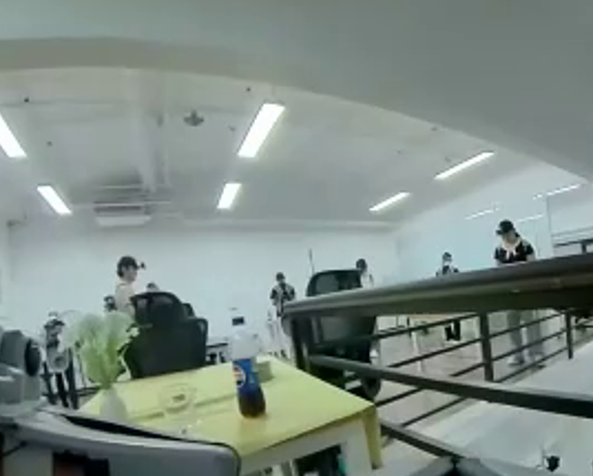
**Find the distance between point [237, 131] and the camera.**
5.26 metres

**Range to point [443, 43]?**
1.86 metres

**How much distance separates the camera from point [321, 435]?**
0.65 metres

